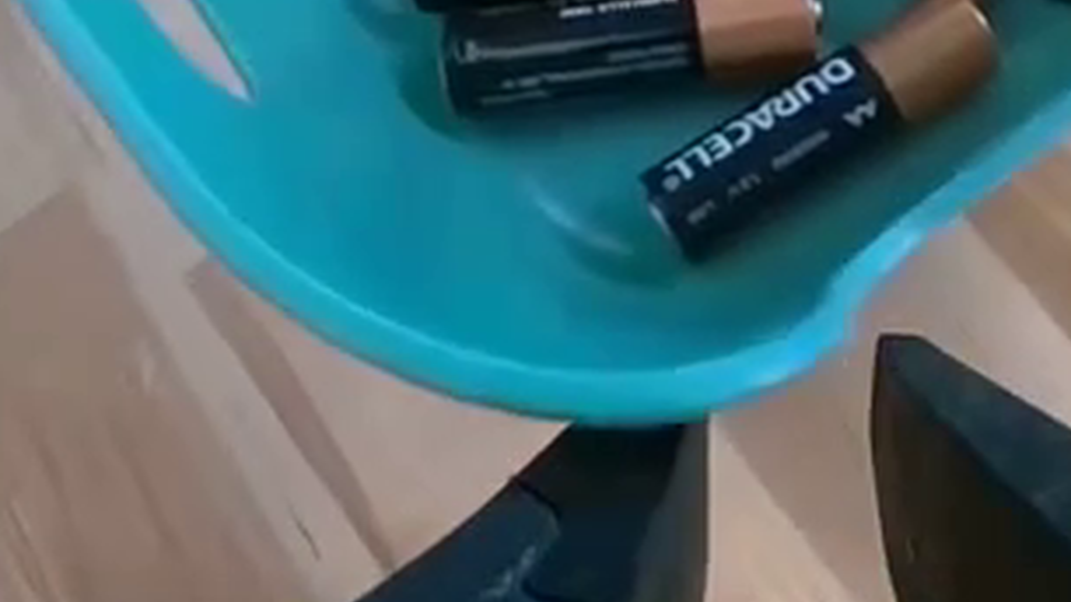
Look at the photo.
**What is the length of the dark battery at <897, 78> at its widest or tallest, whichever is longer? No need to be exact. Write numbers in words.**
five centimetres

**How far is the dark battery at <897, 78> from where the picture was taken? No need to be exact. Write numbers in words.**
fourteen centimetres

